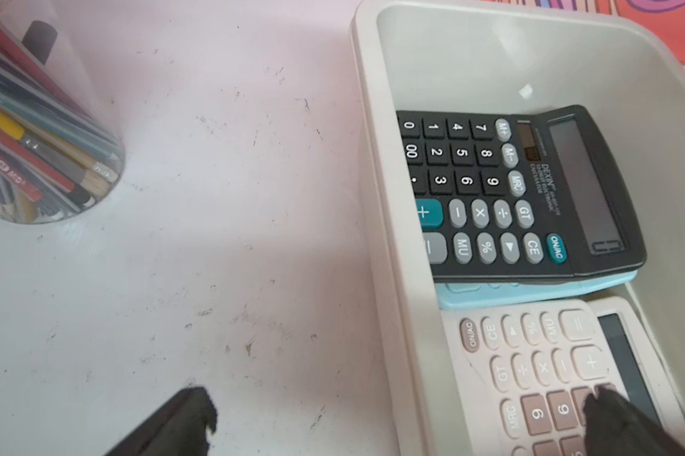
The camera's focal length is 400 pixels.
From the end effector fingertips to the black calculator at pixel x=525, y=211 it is 6.9 inches.
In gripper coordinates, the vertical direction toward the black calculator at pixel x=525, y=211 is down.
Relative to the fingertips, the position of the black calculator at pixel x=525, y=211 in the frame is higher.
